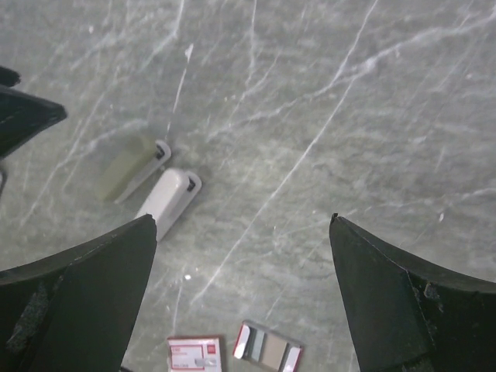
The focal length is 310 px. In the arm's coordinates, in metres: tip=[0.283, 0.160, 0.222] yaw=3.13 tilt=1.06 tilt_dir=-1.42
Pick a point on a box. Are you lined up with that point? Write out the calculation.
Box: at (197, 353)
Going straight down, the gripper lands at: (300, 229)
Gap right in the picture ~ -0.118 m
Gap up in the picture ~ -0.141 m
Picture right, in the arm's axes = (cos(yaw), sin(yaw)) = (cos(3.13), sin(3.13)) = (-1.000, 0.012)
Picture up, in the arm's axes = (-sin(yaw), cos(yaw)) = (-0.012, -1.000)
Move = gap right * picture right + gap up * picture up = -0.118 * (-1.000, 0.012) + (-0.141) * (-0.012, -1.000) = (0.120, 0.140) m
New position = tip + move = (0.283, 0.160) + (0.120, 0.140) = (0.403, 0.300) m
Distance to move = sqrt(0.120**2 + 0.140**2) = 0.184 m
Lined up (within 0.02 m)? 0.184 >= 0.02, so no
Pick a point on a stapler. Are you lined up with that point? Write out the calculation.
Stapler: at (178, 185)
Going straight down, the gripper lands at: (300, 229)
Gap right in the picture ~ -0.125 m
Gap up in the picture ~ 0.046 m
Picture right, in the arm's axes = (cos(yaw), sin(yaw)) = (cos(3.13), sin(3.13)) = (-1.000, 0.012)
Picture up, in the arm's axes = (-sin(yaw), cos(yaw)) = (-0.012, -1.000)
Move = gap right * picture right + gap up * picture up = -0.125 * (-1.000, 0.012) + 0.046 * (-0.012, -1.000) = (0.124, -0.048) m
New position = tip + move = (0.283, 0.160) + (0.124, -0.048) = (0.407, 0.112) m
Distance to move = sqrt(0.124**2 + (-0.048)**2) = 0.133 m
Lined up (within 0.02 m)? 0.133 >= 0.02, so no
